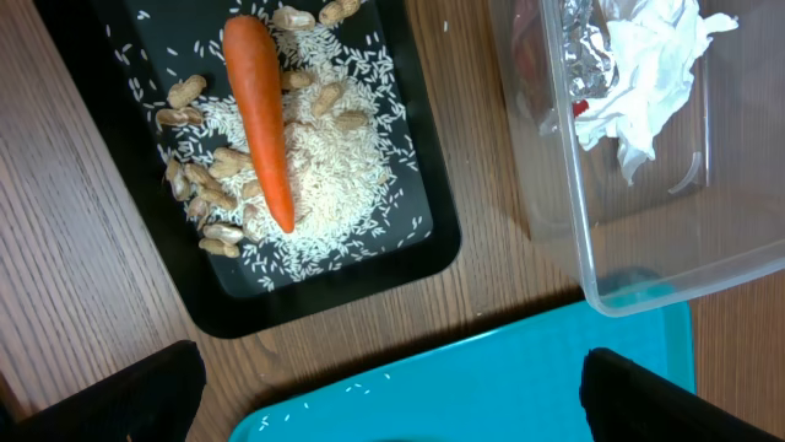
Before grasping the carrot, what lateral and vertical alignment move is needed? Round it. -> left by 8 centimetres, up by 6 centimetres
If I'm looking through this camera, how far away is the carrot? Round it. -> 23 centimetres
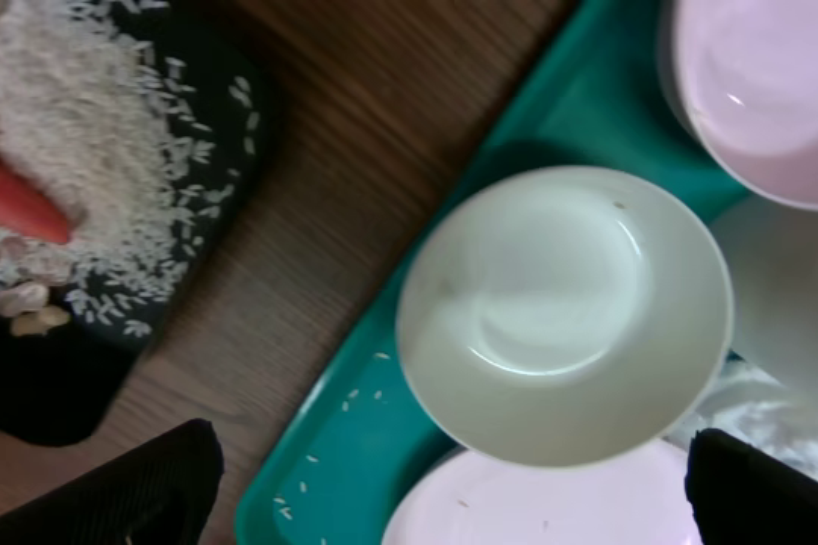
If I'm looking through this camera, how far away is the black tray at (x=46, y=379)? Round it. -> 22 centimetres
